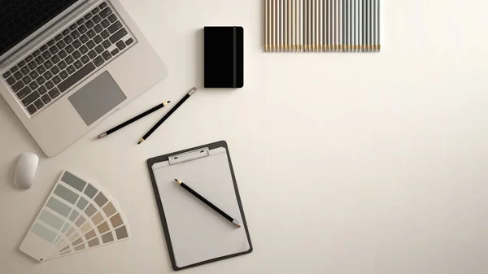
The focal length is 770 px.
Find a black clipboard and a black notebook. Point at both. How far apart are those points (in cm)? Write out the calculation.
Black clipboard: at (162, 209), depth: about 172.1 cm
Black notebook: at (224, 57), depth: about 171.3 cm
Difference across the image: about 36.8 cm
Depth difference = 172.1 - 171.3 = 0.8 cm
Total distance = sqrt(difference across the image^2 + depth difference^2) = sqrt(36.8^2 + 0.8^2) = 36.8 cm
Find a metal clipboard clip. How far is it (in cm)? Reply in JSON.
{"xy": [189, 156], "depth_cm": 172.2}
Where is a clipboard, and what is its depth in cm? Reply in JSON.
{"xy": [194, 215], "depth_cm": 172.0}
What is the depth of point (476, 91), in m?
1.756
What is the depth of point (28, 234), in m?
1.717
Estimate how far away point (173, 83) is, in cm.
173.0
